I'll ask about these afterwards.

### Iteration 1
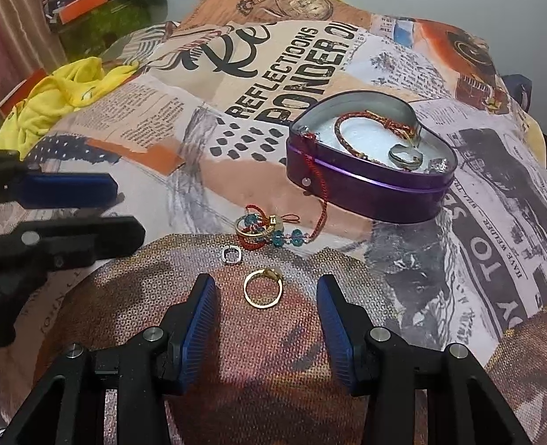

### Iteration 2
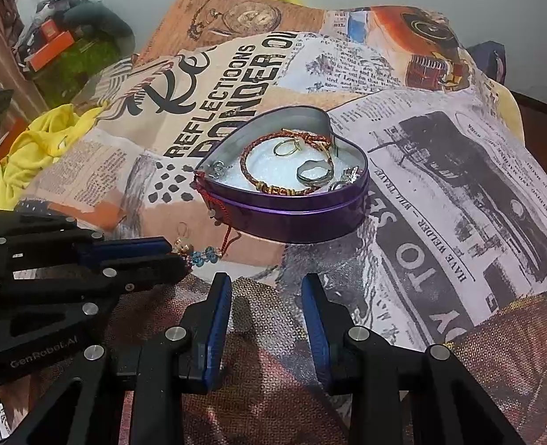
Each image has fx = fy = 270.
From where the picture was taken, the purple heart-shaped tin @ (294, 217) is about 13.9 centimetres away.
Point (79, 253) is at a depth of 12.2 centimetres.
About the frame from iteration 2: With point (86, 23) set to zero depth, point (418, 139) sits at -76.8 centimetres.
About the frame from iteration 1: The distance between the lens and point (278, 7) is 44.1 centimetres.
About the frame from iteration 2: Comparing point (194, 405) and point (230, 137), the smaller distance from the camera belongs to point (194, 405).
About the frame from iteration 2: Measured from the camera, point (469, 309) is 10.6 centimetres away.
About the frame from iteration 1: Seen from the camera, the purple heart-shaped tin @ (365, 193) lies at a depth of 13.7 centimetres.
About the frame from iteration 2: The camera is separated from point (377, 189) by 16.9 centimetres.
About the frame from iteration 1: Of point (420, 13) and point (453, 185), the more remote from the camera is point (420, 13).
